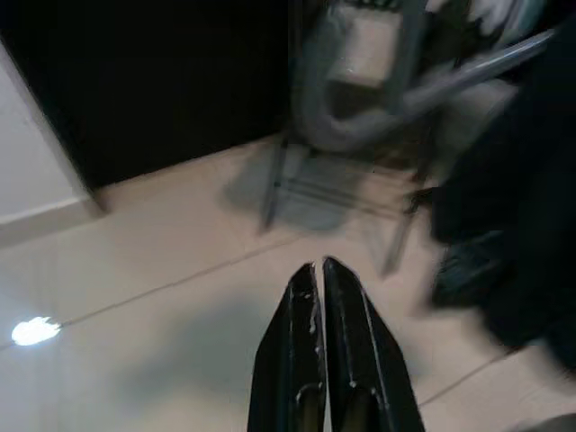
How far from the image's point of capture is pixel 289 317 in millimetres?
82

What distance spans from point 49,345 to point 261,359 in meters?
0.947

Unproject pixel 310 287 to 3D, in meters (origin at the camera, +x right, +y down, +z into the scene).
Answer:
(0.006, 0.018, 0.090)

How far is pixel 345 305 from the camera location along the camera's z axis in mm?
83

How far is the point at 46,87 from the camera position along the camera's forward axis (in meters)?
0.856

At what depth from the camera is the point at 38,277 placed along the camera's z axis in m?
0.924

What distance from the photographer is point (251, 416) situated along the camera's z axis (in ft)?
0.226

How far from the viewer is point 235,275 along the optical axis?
0.914 metres

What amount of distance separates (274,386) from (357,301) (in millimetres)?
28

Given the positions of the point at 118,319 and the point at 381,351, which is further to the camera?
the point at 118,319

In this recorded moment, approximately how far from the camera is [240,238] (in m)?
0.993

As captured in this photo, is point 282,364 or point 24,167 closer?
point 282,364

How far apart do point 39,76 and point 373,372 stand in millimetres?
989

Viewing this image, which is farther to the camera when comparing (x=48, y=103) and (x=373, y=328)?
(x=48, y=103)

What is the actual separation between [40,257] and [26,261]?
3.4 cm

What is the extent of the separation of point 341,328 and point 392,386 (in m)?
0.015

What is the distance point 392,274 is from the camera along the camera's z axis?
892 mm

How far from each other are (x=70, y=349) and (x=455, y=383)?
2.762 ft

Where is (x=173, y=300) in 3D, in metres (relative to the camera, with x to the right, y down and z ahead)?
(-0.276, 0.207, 0.875)

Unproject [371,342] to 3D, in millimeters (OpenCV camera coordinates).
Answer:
(18, 27, 75)

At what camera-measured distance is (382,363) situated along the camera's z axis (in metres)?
0.072
